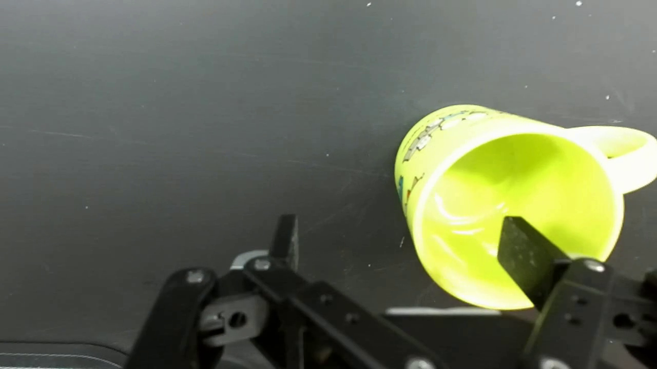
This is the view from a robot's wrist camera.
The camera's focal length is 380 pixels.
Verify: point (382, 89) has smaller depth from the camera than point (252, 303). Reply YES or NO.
NO
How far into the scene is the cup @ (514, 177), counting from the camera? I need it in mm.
226
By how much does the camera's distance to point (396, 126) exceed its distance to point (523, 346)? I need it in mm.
161
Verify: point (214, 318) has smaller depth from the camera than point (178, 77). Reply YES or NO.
YES
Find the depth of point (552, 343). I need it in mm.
75
